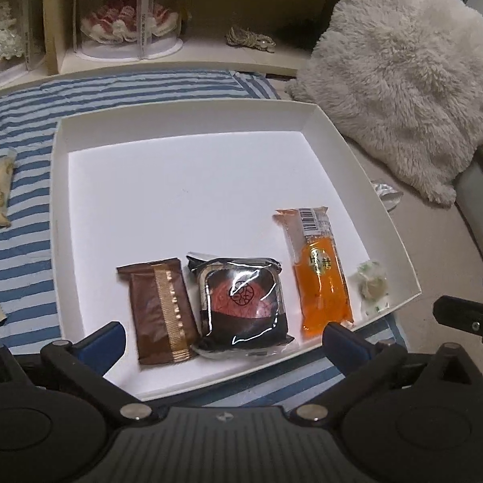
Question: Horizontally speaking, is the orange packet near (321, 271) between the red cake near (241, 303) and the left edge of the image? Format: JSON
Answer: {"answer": "no"}

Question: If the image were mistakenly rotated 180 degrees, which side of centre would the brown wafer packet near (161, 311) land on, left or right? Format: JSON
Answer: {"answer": "right"}

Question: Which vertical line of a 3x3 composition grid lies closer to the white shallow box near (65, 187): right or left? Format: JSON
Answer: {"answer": "left"}

